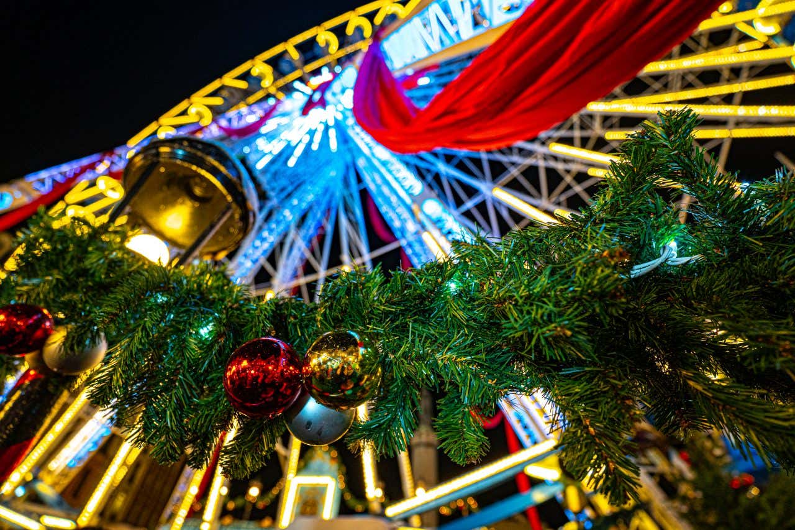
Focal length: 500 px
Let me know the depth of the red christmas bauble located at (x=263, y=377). approx. 51.1 cm
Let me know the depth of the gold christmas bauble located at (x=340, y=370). approx. 49.6 cm
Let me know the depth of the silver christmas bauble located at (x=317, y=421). approx. 57.0 cm
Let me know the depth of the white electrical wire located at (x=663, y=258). approx. 48.4 cm
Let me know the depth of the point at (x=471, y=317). approx. 52.2 cm
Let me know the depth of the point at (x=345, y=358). approx. 50.0 cm
